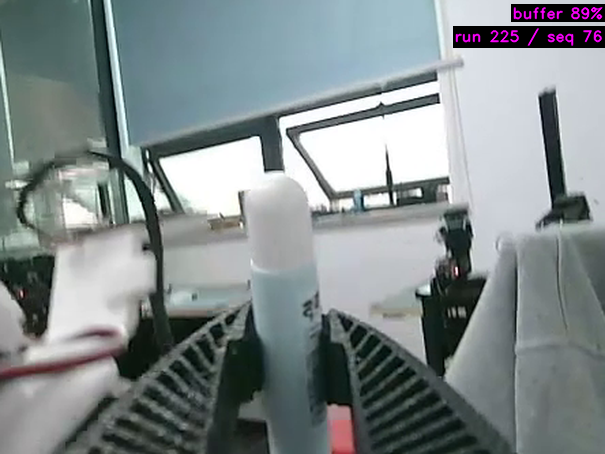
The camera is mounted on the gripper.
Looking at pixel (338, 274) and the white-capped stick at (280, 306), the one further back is pixel (338, 274).
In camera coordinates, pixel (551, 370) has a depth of 0.4 meters.
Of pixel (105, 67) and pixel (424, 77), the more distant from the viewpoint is pixel (105, 67).
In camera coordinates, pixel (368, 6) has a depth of 2.2 meters.
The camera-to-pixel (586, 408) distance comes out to 0.4 meters.
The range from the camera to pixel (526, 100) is 1.9 meters.
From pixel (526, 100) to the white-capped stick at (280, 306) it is 2.0 meters.
